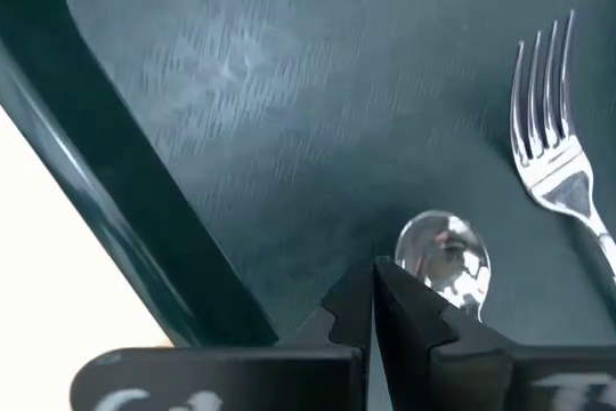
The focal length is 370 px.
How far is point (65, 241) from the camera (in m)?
0.12
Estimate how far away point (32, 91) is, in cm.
10.0
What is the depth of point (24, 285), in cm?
12.3
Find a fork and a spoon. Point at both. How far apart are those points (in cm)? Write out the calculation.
Fork: at (552, 161), depth: about 13.9 cm
Spoon: at (440, 252), depth: about 13.6 cm
Offset across the image: about 5.5 cm
Depth offset = 13.9 - 13.6 = 0.3 cm
Total distance = sqrt(offset across the image^2 + depth offset^2) = sqrt(5.5^2 + 0.3^2) = 5.5 cm
